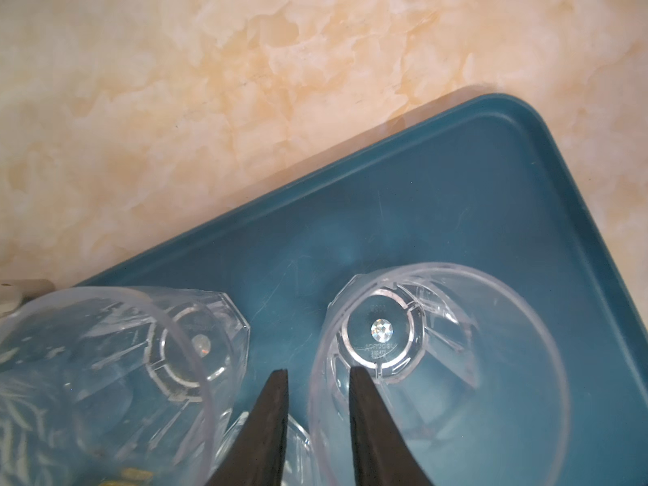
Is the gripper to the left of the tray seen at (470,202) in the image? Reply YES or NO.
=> YES
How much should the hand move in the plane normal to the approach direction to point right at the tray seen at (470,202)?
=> Move 104 millimetres right and 23 millimetres up.
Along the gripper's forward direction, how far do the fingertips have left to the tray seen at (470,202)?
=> 109 millimetres more.
